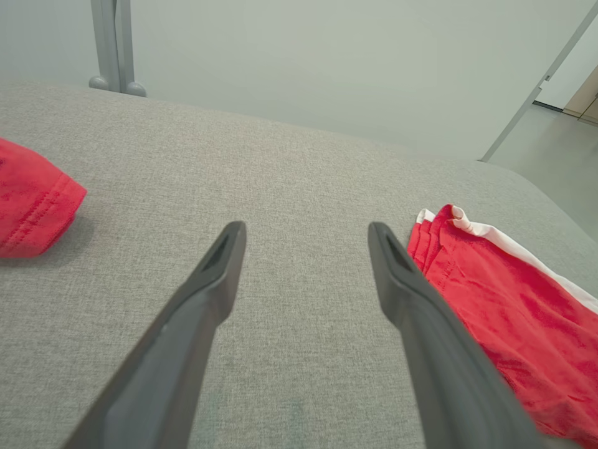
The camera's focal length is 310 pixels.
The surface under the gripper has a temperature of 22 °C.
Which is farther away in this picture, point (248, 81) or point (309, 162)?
point (248, 81)
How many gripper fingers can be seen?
Two.
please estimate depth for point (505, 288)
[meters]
0.258m
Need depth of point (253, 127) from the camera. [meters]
0.369m
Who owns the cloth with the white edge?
I can't tell from the photo who owns it.
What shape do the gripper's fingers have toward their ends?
They are long and narrow with rounded tips.
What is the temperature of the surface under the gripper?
22 °C.
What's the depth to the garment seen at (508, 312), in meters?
0.236m
